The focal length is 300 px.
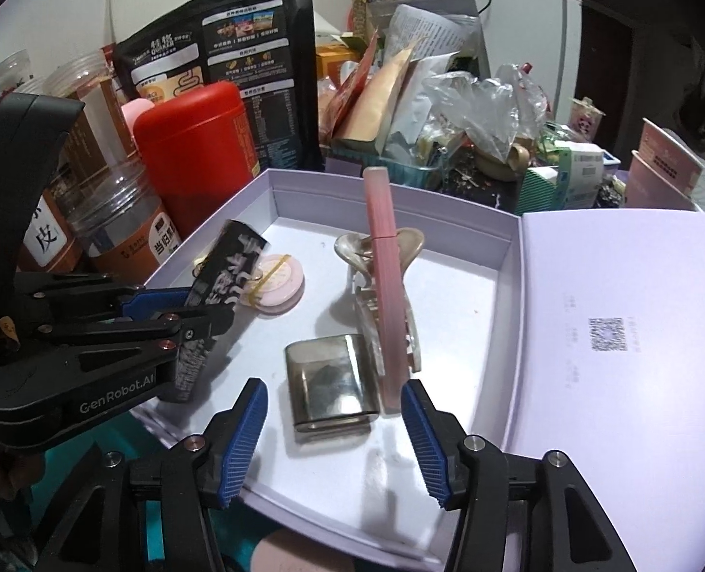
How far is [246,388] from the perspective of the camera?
103 millimetres

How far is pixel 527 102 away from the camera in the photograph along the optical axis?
0.26 m

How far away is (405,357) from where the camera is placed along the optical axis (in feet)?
0.50

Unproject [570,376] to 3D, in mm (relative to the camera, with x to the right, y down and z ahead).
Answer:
(93, 36, 96)

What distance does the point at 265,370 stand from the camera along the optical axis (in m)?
0.18

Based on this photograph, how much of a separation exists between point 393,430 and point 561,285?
0.401ft

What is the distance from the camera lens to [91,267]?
170 millimetres

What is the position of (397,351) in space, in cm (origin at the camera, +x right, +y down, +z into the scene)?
(2.4, 3.4, 15.3)

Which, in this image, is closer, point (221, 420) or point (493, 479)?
point (493, 479)

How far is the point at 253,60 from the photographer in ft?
0.76

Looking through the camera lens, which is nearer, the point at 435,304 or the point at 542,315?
the point at 542,315

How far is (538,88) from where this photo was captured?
25.4cm

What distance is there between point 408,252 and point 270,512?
0.469 feet

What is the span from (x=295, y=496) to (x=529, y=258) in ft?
0.63

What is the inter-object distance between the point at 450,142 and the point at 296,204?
0.18m

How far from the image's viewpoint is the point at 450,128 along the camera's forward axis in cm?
27.9

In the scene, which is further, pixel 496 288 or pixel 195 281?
pixel 496 288

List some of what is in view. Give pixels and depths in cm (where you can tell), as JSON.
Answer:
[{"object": "round pink puff", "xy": [302, 570]}, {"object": "pink round compact", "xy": [278, 280], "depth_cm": 21.3}, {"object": "smoky case", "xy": [333, 387], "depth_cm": 13.9}, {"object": "black box", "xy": [225, 285], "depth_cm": 16.2}]
